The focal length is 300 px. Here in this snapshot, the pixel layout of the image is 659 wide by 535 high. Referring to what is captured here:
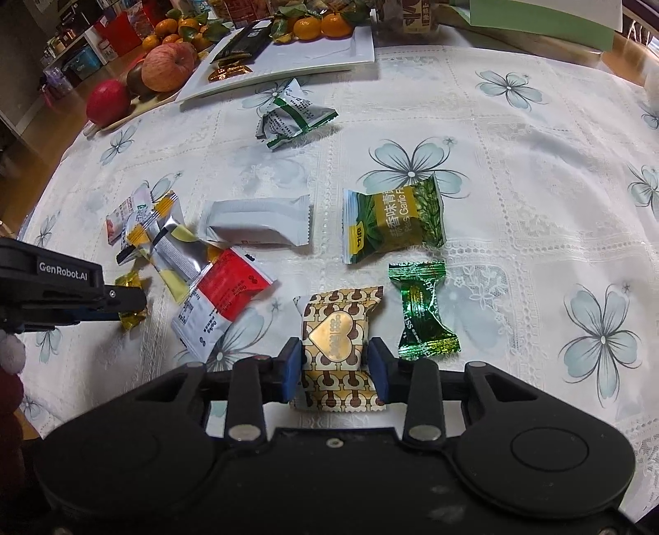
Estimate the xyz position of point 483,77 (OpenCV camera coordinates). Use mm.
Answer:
(159, -209, 259)

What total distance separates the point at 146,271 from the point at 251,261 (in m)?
0.107

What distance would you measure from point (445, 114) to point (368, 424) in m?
0.252

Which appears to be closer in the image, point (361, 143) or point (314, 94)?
point (361, 143)

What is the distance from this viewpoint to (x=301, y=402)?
143 millimetres

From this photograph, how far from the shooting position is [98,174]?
31.4 cm

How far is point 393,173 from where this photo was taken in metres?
0.220

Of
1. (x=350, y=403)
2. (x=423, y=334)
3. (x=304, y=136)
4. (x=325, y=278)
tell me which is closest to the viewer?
(x=350, y=403)

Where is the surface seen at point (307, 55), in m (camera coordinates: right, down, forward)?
(-0.038, -0.270, 0.319)

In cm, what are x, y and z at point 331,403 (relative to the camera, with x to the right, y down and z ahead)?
(-0.2, 6.4, 13.7)

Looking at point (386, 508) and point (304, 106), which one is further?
point (304, 106)

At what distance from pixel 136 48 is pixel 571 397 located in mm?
3160

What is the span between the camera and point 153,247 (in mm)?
197

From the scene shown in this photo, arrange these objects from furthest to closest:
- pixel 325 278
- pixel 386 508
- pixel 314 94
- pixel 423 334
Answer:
1. pixel 314 94
2. pixel 325 278
3. pixel 423 334
4. pixel 386 508

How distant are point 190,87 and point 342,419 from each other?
1.340ft

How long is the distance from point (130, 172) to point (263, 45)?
0.841 ft

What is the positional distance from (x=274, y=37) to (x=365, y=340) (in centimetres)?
42.7

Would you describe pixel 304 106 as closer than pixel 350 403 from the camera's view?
No

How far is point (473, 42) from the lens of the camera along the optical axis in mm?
297

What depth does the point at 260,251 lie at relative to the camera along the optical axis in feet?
0.688

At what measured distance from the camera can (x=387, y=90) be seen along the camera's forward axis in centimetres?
26.5

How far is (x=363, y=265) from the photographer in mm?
193

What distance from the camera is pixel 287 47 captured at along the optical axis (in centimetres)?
34.3
